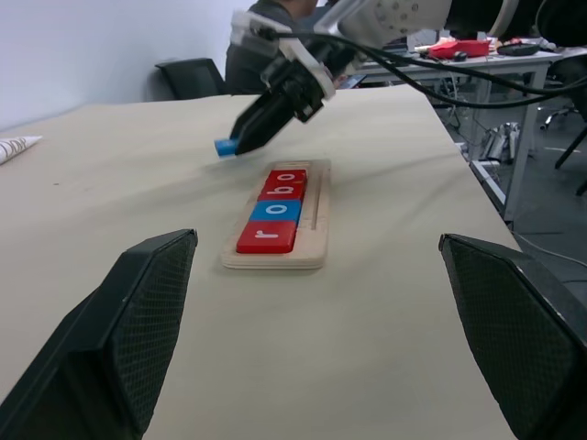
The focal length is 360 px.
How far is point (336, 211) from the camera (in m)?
0.29
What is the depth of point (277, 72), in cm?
32.1
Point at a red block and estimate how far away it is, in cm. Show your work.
Pixel: (261, 237)
Endpoints: (240, 237), (294, 237)
Span in pixels = 294 - 240 = 54 px
True span: about 3.5 cm
Distance from the camera = focal length * true span / span in pixels = 360 * 3.5 / 54 = 23.3 cm
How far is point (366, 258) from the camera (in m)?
0.23
